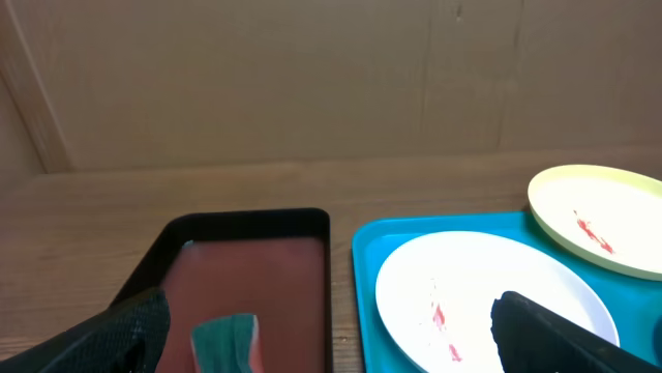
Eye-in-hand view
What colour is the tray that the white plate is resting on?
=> Bright blue
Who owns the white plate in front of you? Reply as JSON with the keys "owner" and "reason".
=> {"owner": null, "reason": "I can't tell who owns the plate from the photo."}
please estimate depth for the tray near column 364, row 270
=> 34.6 centimeters
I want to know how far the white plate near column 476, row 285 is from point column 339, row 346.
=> 14.4 centimeters
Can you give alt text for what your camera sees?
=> Two plates with red markings at a blue tray, beside a black-rimmed dark red tray holding a small green item, on a wooden surface.
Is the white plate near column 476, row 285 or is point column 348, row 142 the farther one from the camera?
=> Point column 348, row 142
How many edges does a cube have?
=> Twelve edges
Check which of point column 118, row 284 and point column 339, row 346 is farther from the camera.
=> Point column 118, row 284
